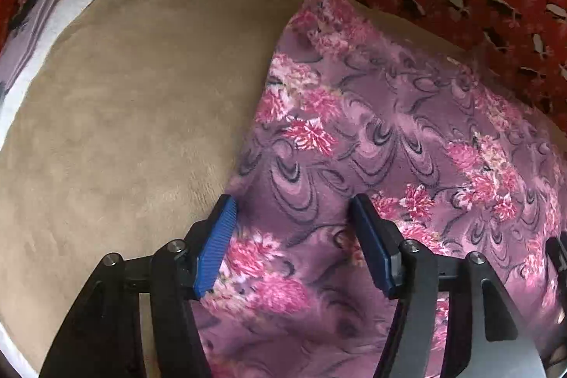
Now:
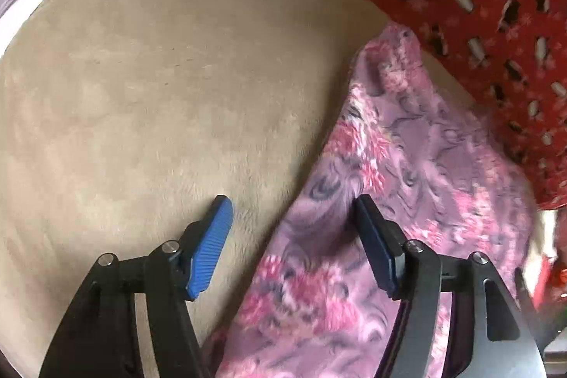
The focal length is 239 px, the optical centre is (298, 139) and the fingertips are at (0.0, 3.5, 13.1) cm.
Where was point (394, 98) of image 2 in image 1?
[336, 60]
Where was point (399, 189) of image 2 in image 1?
[353, 151]
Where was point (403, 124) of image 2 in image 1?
[354, 81]
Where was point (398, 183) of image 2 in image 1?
[352, 145]
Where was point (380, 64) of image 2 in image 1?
[308, 32]
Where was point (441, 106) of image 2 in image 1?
[404, 55]
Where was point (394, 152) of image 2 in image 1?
[349, 107]
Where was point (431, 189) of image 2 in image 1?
[409, 146]
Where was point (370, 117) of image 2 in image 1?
[304, 80]
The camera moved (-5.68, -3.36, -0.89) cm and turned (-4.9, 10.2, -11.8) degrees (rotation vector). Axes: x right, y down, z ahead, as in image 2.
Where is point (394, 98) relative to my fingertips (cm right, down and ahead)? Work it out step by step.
In image 1: (336, 60)
Lens distortion: small
Without the rotation = (336, 60) rotated by (4.9, -10.2, 11.8) degrees = (312, 44)
Parallax in x = 312 - 394 = -82 px
Pixels from centre = 312 - 298 = 14 px
Depth = (focal length × move right - pixels from centre × move ahead) / parallax = (239 × (-5.68) - 14 × (-0.89)) / (-82) = (-1357.52 - (-12.46)) / (-82) = -1345.06 / (-82) = 16.4 cm
Right of the camera ≈ 7.1 cm
Down from the camera ≈ -3.1 cm
Offset = (right, down, depth) - fingertips = (7.1, -3.1, 16.4) - (0.0, 3.5, 13.1) = (7.1, -6.6, 3.3) cm
Would the fingertips close on that exact spot? no
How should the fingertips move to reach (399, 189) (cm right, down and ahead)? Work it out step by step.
In image 1: (353, 151)
Lens distortion: too large to triangulate
Estimated depth ≈ 14.1 cm
Right of the camera ≈ 6.5 cm
Down from the camera ≈ 3.2 cm
Offset = (right, down, depth) - fingertips = (6.5, 3.2, 14.1) - (0.0, 3.5, 13.1) = (6.5, -0.3, 1.0) cm
Would the fingertips close on that exact spot? no
